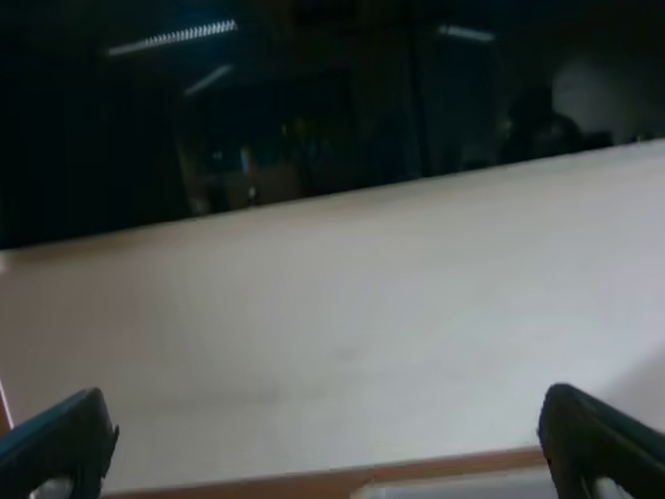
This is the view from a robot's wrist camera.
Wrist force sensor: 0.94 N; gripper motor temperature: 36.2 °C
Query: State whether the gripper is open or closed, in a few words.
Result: Open, with fingers apart
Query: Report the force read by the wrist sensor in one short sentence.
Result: The wrist force sensor reads 0.94 N.
Query: Check the photo: how much farther is the spot at (x=529, y=352) than the spot at (x=601, y=477)? Reply in plain English.
Result: The distance from the camera to the spot at (x=529, y=352) exceeds that to the spot at (x=601, y=477) by 52.9 cm.
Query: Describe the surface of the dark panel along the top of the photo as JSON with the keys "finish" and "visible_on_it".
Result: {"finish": "glossy", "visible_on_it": "reflections of lights"}
Query: Can you tell if the pale wall near (x=344, y=319) is more than 40 cm away from the camera? Return a boolean.
Result: true
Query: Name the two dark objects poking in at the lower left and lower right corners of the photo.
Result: They are the fingers of the gripper.
Query: what is distance between the pale wall near (x=344, y=319) and the spot at (x=405, y=320)
Reply in plain English.
Result: Straight-line distance, the pale wall near (x=344, y=319) to the spot at (x=405, y=320): 8.3 cm.
